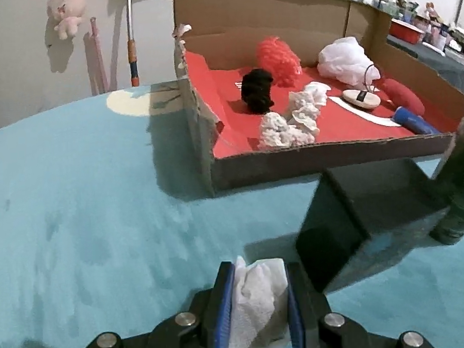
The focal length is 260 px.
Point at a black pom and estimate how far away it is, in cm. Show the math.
Pixel: (256, 90)
Opposite edges: (240, 92), (270, 91)
Size in pixels = √((270 − 240)² + (92 − 91)²) = 30 px
True size ≈ 3.1 cm
Distance from the camera = focal length × true size / size in pixels = 260 × 3.1 / 30 = 26.9 cm
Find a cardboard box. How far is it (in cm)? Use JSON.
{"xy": [214, 145], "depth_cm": 16.6}
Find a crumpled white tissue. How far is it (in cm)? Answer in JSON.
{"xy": [258, 305], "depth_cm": 10.4}
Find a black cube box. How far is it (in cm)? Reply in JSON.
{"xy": [361, 218], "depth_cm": 10.3}
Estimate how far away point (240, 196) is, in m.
0.194
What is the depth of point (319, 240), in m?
0.133
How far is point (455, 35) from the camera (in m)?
1.019
